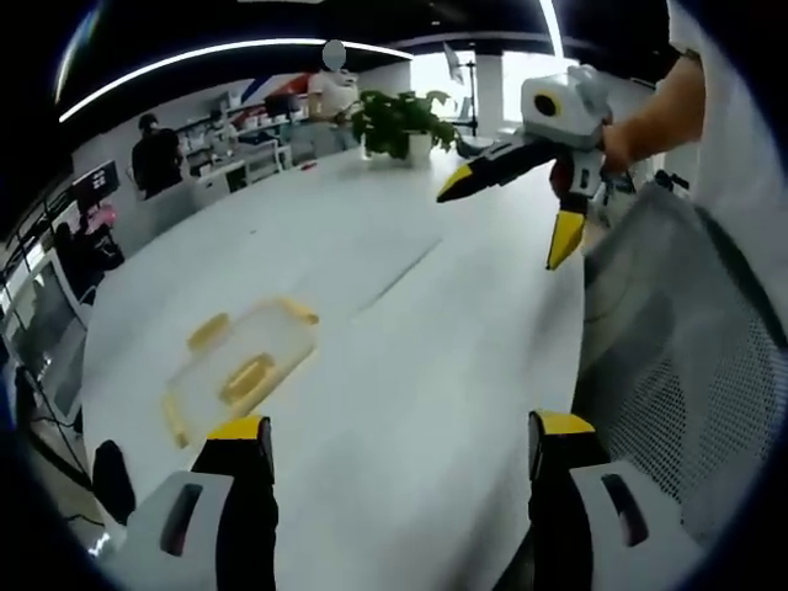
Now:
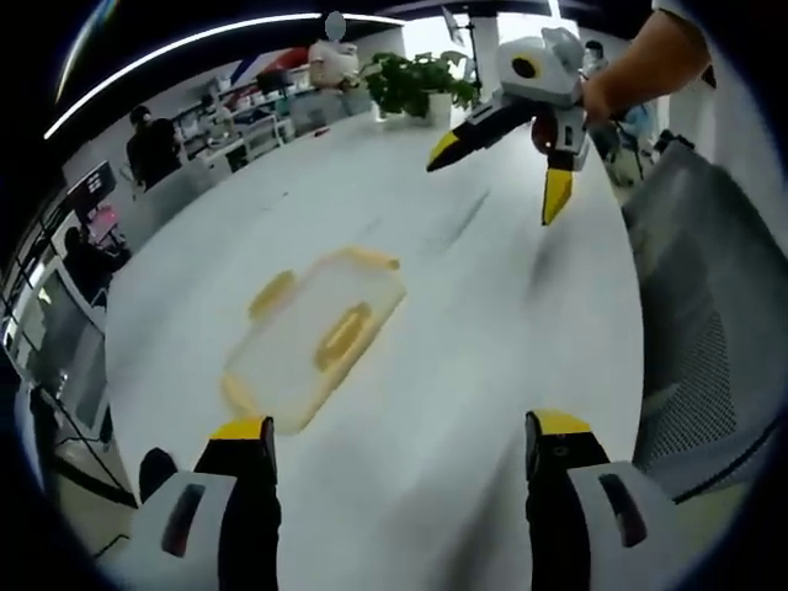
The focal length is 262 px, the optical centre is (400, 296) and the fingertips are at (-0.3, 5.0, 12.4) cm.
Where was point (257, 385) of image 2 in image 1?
[188, 408]
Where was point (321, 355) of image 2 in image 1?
[226, 392]
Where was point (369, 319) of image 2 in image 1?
[273, 367]
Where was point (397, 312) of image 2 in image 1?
[303, 363]
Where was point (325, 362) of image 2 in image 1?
[230, 399]
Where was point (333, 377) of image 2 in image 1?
[237, 412]
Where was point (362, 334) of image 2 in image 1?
[265, 379]
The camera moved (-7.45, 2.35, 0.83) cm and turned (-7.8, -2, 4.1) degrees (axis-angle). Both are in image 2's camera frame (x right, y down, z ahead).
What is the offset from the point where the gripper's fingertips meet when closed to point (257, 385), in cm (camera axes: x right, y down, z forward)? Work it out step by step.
Match in image 1: (188, 408)
Lens distortion: too large to triangulate
Depth ≈ 18.9 cm
Right of the camera ≈ -12.2 cm
Down from the camera ≈ 7.5 cm
From the fingertips = (right, down, depth) - fingertips = (-12.2, 7.5, 18.9) - (-0.3, 5.0, 12.4) = (-11.9, 2.5, 6.5) cm
Between the fingers? no
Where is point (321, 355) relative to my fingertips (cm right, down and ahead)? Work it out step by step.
Match in image 1: (226, 392)
Lens distortion: too large to triangulate
Depth ≈ 16.9 cm
Right of the camera ≈ -5.3 cm
Down from the camera ≈ 4.0 cm
From the fingertips = (right, down, depth) - fingertips = (-5.3, 4.0, 16.9) - (-0.3, 5.0, 12.4) = (-5.0, -1.0, 4.5) cm
Between the fingers? no
